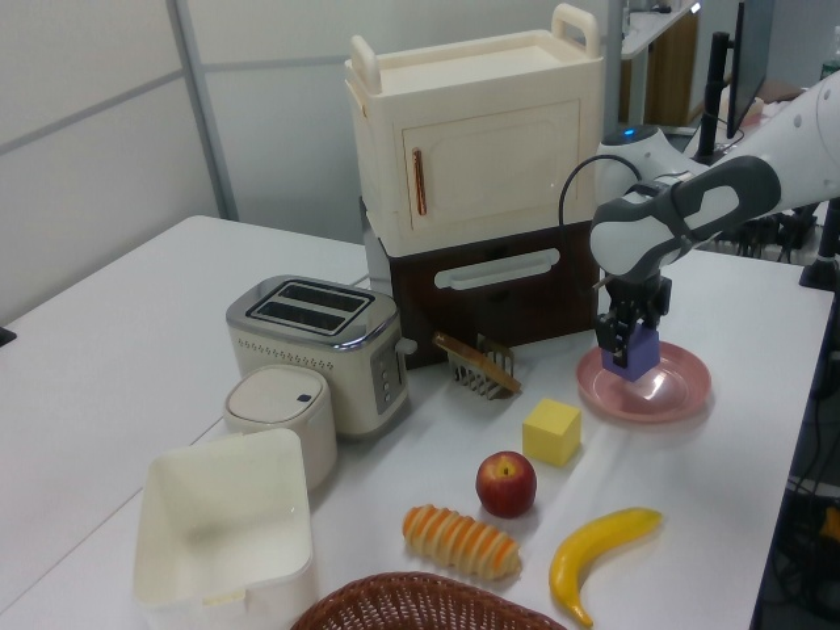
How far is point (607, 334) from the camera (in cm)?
111.4
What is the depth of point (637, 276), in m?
0.923
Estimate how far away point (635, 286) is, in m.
1.080
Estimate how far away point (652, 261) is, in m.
0.894
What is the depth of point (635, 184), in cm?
98.6
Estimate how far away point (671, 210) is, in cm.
83.6
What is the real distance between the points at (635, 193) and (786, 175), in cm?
20.5
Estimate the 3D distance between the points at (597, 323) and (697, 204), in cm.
33.5
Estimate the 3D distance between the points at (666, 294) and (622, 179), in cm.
24.8
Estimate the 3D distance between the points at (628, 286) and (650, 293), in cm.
3.4
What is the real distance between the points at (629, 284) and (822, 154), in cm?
38.8
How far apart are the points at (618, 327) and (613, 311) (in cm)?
3.7
